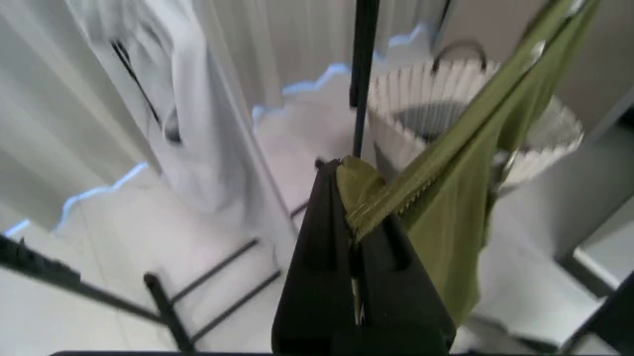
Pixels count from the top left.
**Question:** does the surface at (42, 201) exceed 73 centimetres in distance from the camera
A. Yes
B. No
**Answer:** A. Yes

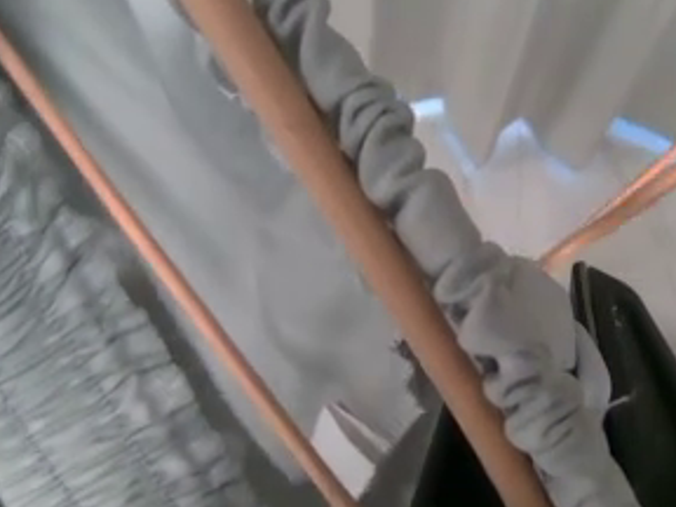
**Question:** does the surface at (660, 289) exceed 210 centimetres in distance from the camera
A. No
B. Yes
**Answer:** A. No

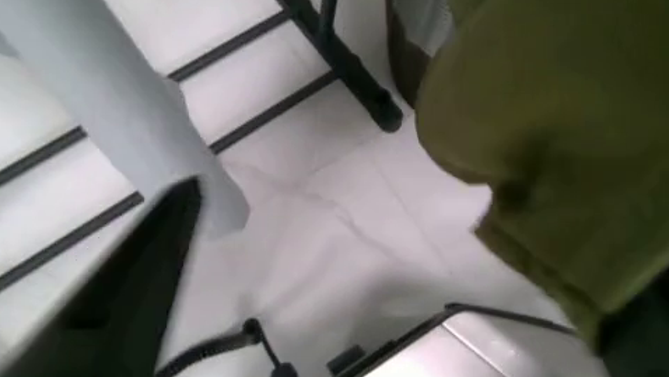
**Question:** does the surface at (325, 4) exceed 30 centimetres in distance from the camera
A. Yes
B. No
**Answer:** A. Yes

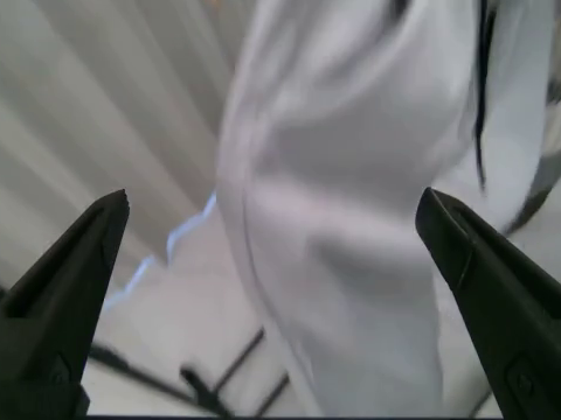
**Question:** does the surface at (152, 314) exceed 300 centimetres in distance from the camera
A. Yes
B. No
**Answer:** B. No

